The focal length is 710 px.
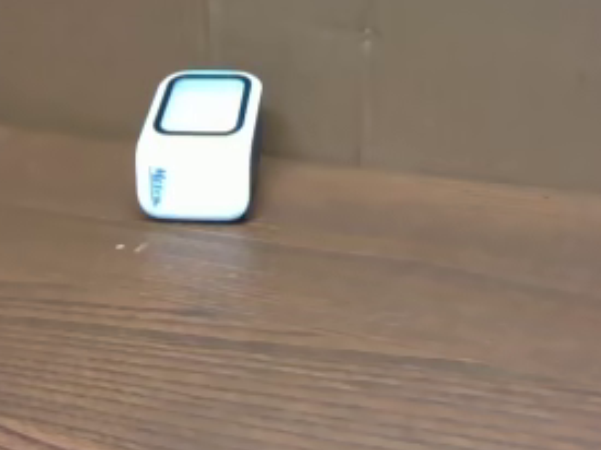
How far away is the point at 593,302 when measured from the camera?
1.502ft

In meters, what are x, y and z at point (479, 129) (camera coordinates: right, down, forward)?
(0.152, -0.081, 0.605)

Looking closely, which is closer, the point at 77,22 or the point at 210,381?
the point at 210,381

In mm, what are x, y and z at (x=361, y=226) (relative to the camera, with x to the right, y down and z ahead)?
(46, 0, 550)

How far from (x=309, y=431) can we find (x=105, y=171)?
37.3 cm

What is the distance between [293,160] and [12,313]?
1.008 ft

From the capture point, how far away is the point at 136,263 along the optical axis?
0.501 m

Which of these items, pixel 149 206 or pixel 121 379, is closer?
pixel 121 379

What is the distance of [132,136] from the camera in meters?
0.728

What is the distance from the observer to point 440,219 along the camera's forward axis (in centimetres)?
55.6

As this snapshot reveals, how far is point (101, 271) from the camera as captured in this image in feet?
1.614

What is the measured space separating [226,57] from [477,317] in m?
0.349

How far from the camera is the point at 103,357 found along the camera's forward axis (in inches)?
16.09

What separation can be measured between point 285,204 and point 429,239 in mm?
122

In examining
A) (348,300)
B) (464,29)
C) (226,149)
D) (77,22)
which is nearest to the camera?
(348,300)

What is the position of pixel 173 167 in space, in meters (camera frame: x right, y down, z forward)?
(-0.097, -0.044, 0.535)

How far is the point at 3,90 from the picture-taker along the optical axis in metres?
0.765

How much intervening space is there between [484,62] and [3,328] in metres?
0.412

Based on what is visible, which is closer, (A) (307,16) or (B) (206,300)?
(B) (206,300)

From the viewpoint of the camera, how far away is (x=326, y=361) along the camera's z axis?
1.328ft

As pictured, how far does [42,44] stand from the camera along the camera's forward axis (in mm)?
720

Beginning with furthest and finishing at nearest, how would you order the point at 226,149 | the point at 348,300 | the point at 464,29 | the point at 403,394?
1. the point at 464,29
2. the point at 226,149
3. the point at 348,300
4. the point at 403,394

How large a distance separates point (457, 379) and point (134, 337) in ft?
0.618
